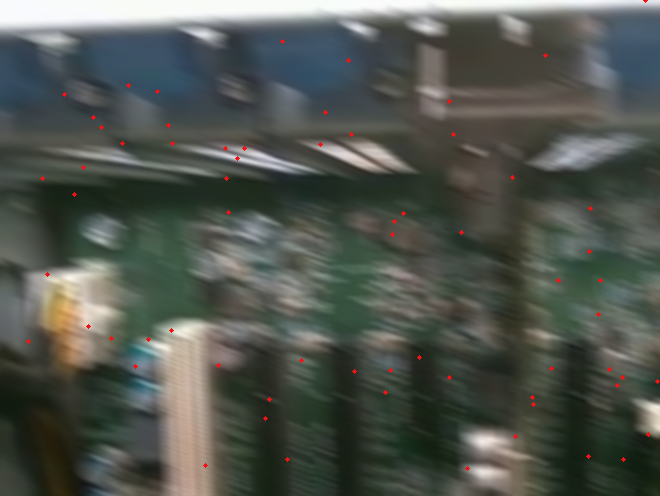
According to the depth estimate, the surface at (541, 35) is one hundred nine millimetres from the camera.
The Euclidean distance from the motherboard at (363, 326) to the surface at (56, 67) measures one hundred twenty-four millimetres.
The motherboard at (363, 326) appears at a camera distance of two hundred twenty-five millimetres.
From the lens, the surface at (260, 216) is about two hundred twenty-seven millimetres away.
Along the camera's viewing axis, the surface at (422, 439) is two hundred twenty-three millimetres out.
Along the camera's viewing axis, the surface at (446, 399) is two hundred twenty-one millimetres out.
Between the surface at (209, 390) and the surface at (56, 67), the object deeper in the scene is the surface at (209, 390).
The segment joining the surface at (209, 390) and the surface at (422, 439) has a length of fifty-eight millimetres.
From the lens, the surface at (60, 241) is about two hundred forty-eight millimetres away.
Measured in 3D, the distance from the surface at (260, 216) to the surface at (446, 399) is sixty-nine millimetres.
